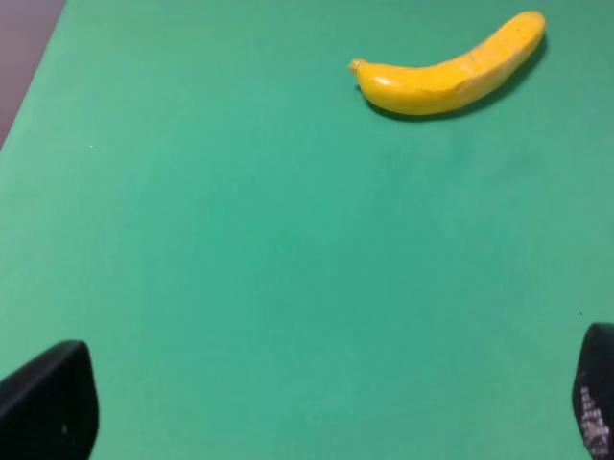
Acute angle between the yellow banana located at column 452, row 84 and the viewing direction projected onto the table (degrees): 68
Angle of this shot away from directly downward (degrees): 32
